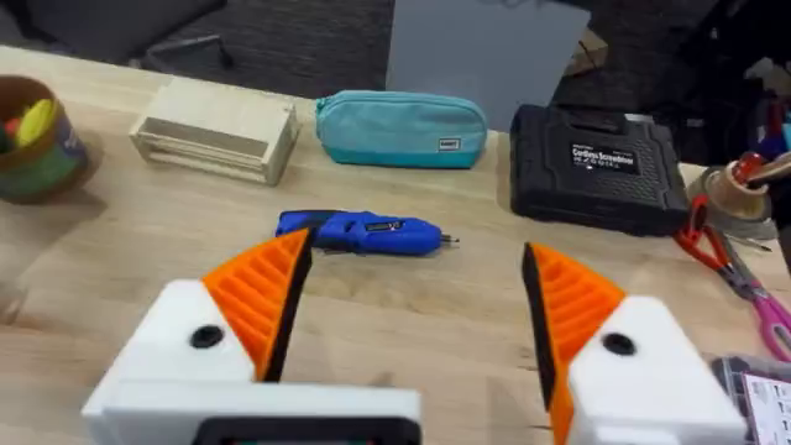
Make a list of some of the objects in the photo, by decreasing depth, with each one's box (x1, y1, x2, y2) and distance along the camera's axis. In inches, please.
cardboard box: [564, 28, 608, 77], 82.7 in
black office chair: [20, 0, 234, 72], 54.8 in
tape roll: [687, 167, 777, 240], 24.5 in
teal pencil case: [316, 90, 487, 168], 24.1 in
wooden box: [130, 78, 298, 185], 23.5 in
black plastic tool case: [510, 105, 688, 236], 23.4 in
red scissors: [675, 195, 791, 362], 22.1 in
blue cordless screwdriver: [276, 210, 459, 256], 21.5 in
brown round container: [0, 75, 88, 204], 21.3 in
yellow toy: [15, 99, 54, 148], 21.1 in
clear plastic box: [711, 356, 791, 445], 20.0 in

